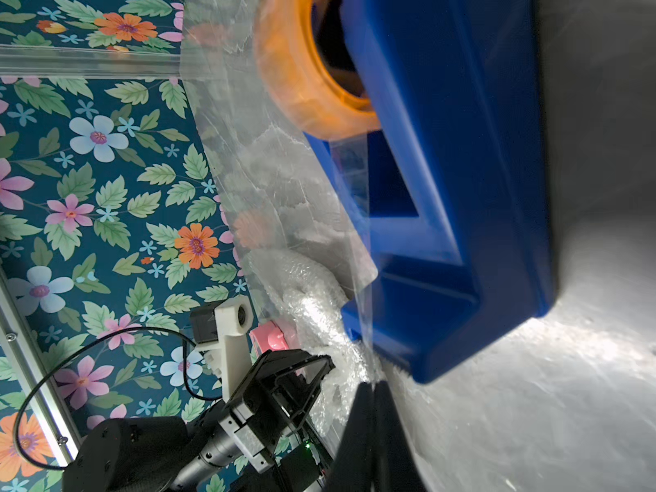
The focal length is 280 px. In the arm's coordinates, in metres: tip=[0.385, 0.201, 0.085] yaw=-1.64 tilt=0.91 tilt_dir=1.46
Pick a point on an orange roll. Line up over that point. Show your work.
Orange roll: pixel (300, 85)
Spot straight below the gripper: (480, 311)
Gap right in the image ≈ -0.020 m
Gap up in the image ≈ 0.090 m
Image right, in the arm's axes = (cos(yaw), sin(yaw)) = (cos(-1.64), sin(-1.64)) = (-0.069, -0.998)
Image up, in the arm's axes = (-sin(yaw), cos(yaw)) = (0.998, -0.069)
Move = gap right · image right + gap up · image up = -0.020 · (-0.069, -0.998) + 0.090 · (0.998, -0.069) = (0.091, 0.014) m
New position = tip + move = (0.385, 0.201) + (0.091, 0.014) = (0.476, 0.215) m
Length of the move = √(0.091² + 0.014²) = 0.092 m
Lined up already (within 0.02 m)? 0.092 ≥ 0.02, so no
